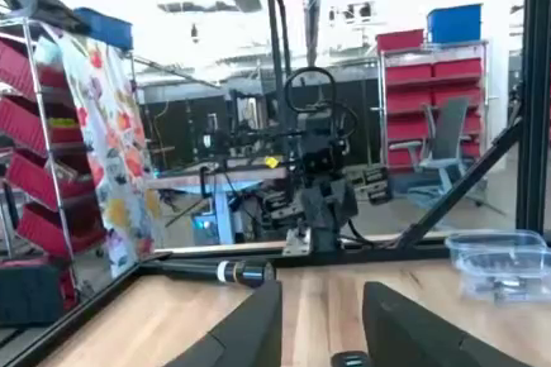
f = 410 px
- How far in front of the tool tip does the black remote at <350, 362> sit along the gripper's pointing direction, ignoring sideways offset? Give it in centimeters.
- Estimated 25.3 centimeters.
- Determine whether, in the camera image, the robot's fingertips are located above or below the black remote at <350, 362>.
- The robot's fingertips appear above the black remote at <350, 362> in the camera image.
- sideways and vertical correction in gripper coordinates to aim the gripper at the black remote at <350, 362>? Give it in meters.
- It's 0.052 meters right and 0.219 meters down in the gripper's frame.
